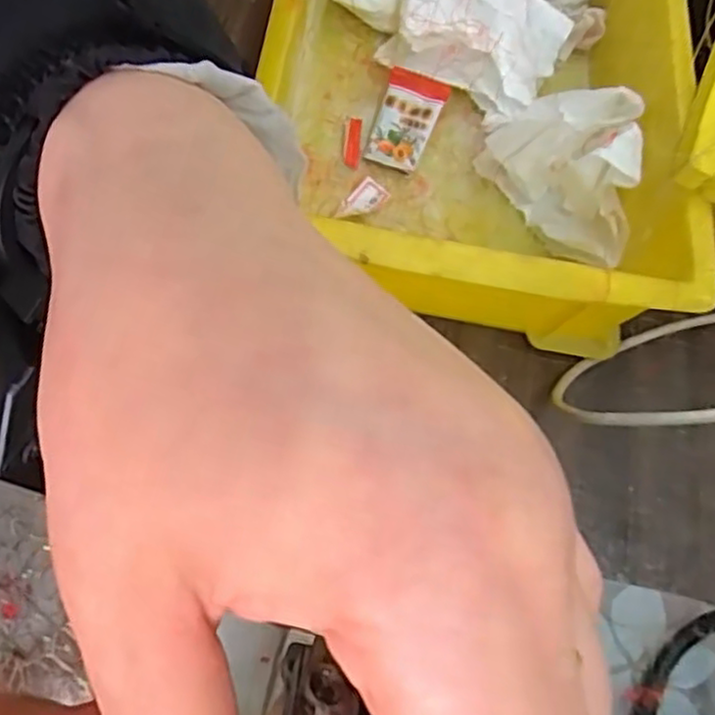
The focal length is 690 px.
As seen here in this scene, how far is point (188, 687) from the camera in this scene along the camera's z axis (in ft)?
0.339

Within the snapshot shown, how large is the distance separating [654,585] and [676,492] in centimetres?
3.9

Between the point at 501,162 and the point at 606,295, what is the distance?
0.103 m

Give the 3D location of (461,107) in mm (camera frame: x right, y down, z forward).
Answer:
(52, -130, 349)

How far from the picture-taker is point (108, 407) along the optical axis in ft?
0.315

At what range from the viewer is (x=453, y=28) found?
322 millimetres

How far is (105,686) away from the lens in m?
0.103

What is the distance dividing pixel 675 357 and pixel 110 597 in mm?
296

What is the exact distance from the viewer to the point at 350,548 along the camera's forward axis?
82 mm

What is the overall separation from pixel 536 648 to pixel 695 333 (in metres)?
0.285

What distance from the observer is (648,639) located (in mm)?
287

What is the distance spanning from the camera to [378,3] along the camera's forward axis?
34.2 centimetres

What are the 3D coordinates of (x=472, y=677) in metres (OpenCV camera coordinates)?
(0.012, 0.033, 0.079)

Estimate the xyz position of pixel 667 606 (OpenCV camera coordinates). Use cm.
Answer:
(11.9, 9.5, 29.2)

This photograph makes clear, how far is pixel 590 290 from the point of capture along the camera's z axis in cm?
24.9

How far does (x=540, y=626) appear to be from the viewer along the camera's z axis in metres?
0.083
